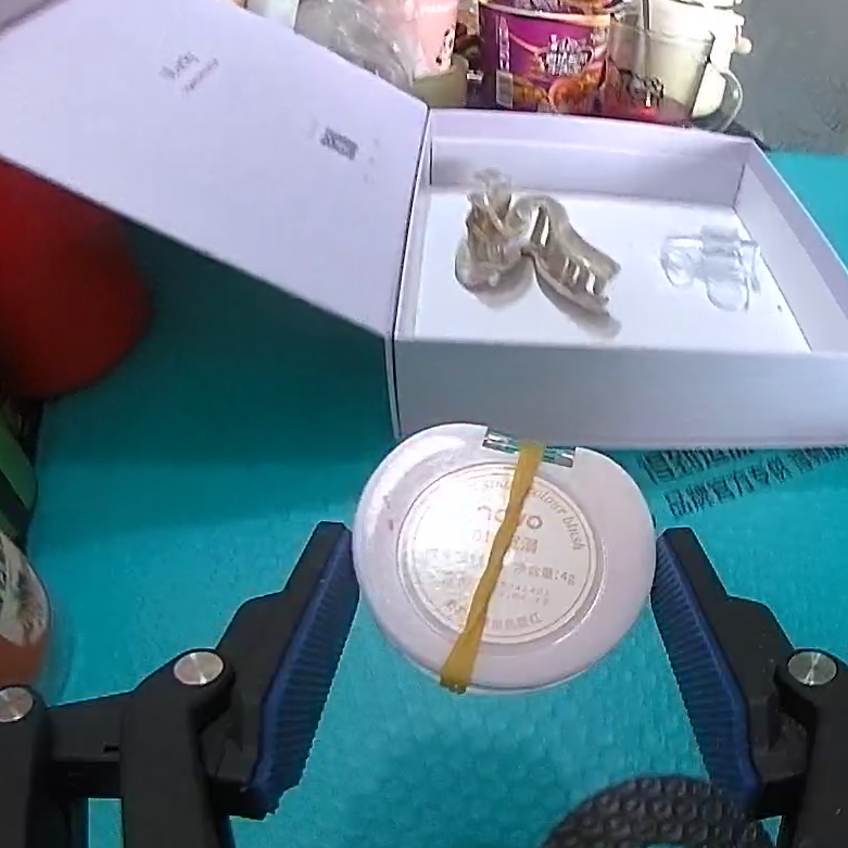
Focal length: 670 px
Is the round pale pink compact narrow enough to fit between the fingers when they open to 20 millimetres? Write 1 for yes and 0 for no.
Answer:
0
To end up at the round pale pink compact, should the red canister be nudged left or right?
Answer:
right
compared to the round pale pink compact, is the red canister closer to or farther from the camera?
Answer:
farther
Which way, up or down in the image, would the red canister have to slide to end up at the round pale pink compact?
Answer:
down
